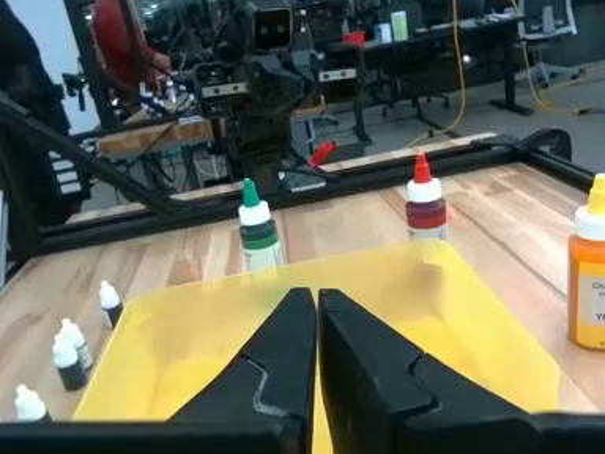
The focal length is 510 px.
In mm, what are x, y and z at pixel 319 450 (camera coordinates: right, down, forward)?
(10, 137, 314)

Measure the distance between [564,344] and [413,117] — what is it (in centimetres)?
497.1

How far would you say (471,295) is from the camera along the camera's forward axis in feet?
1.194

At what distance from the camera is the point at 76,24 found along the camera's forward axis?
7.001 ft

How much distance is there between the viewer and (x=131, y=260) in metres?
0.654

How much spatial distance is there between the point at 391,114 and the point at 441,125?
2.657ft

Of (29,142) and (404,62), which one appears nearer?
(29,142)

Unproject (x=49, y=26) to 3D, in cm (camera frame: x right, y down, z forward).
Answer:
(-116.7, -92.7, 228.7)

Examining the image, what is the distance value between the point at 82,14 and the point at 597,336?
91.48 inches

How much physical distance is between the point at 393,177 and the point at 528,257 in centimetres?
28.9

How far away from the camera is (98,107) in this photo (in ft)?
6.756

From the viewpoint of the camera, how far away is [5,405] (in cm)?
40.6

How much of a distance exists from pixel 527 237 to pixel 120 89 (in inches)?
75.29

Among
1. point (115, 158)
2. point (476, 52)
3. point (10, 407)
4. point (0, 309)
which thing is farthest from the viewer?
point (476, 52)

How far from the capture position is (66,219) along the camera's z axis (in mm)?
839

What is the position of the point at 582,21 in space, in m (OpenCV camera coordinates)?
(2.644, -1.949, 4.981)

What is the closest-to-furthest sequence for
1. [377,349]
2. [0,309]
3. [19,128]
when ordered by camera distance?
[377,349] < [0,309] < [19,128]

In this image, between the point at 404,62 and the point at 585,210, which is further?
the point at 404,62

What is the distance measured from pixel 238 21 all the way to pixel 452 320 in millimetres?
372

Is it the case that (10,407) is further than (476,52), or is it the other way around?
(476,52)

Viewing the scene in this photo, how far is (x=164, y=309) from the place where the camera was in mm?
407

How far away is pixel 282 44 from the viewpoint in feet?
1.779

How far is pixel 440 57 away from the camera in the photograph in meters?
4.755
